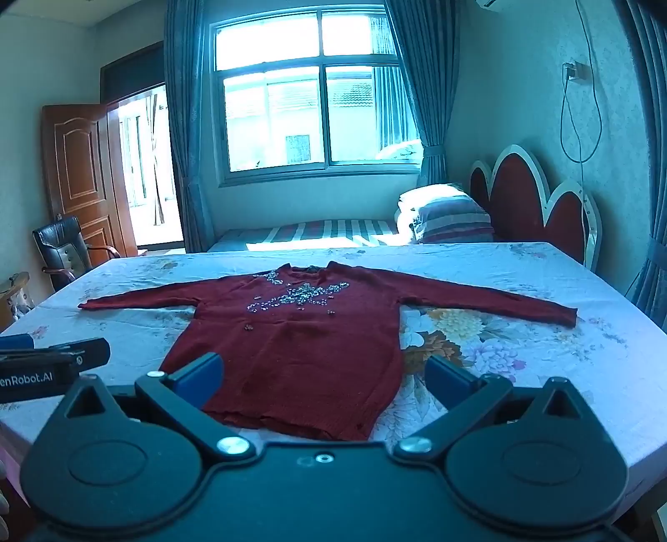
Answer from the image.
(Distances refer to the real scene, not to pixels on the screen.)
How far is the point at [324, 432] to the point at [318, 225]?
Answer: About 2.05 m, straight-line.
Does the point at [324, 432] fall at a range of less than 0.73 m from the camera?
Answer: yes
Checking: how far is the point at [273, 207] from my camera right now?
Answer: About 2.34 m from the camera.
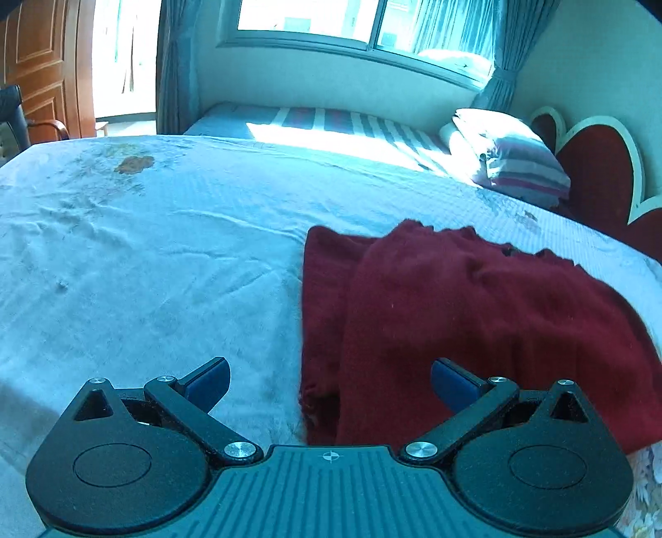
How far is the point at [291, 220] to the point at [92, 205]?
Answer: About 0.23 m, straight-line.
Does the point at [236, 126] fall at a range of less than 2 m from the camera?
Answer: yes
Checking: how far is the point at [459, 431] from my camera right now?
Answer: About 0.06 m from the camera.
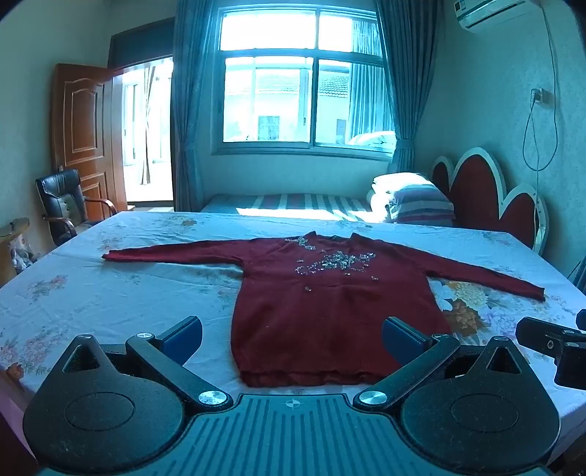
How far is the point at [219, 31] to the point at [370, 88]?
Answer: About 1.46 m, straight-line.
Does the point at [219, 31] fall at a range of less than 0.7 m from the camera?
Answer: no
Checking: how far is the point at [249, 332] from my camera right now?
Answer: About 0.40 m from the camera.
